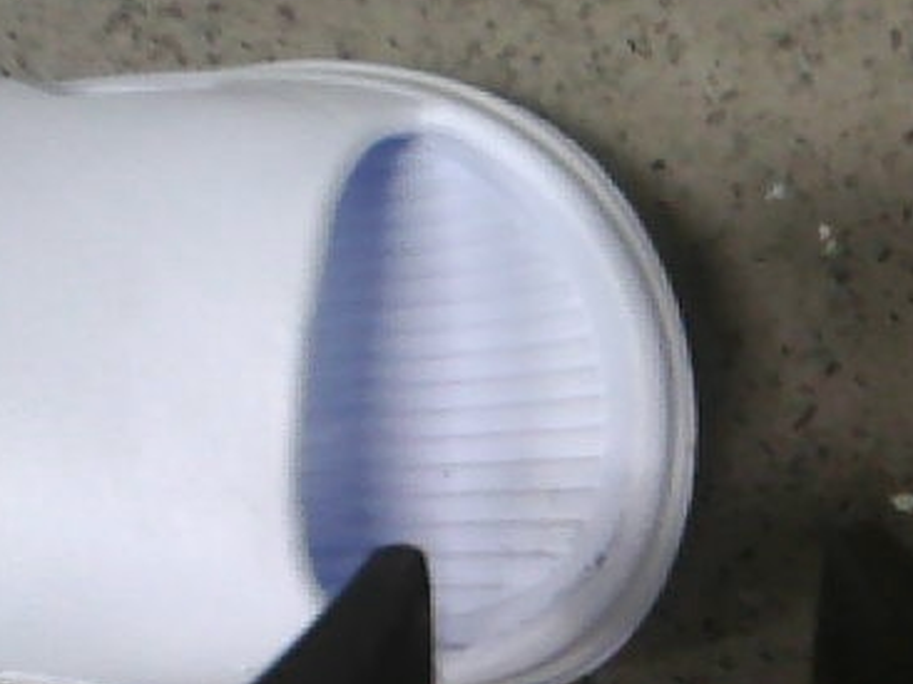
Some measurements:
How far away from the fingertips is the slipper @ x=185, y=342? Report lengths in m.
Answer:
It's 0.075 m.
